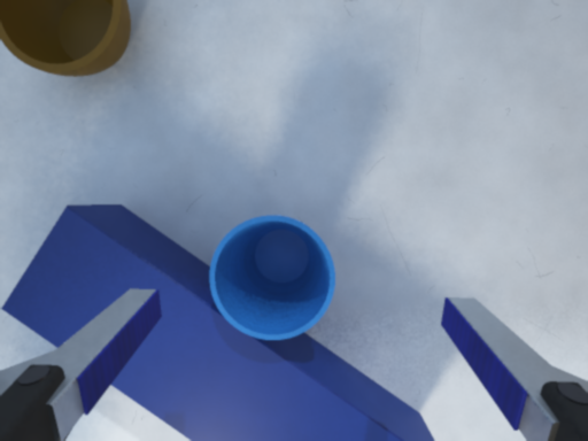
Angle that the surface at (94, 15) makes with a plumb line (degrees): 90
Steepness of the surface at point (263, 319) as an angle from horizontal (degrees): 85
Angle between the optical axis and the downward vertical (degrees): 4
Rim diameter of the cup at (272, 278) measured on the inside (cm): 5.0
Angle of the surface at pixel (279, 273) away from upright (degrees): 90
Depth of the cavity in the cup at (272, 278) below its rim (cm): 5.6
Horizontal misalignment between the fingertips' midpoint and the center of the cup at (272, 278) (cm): 1.3
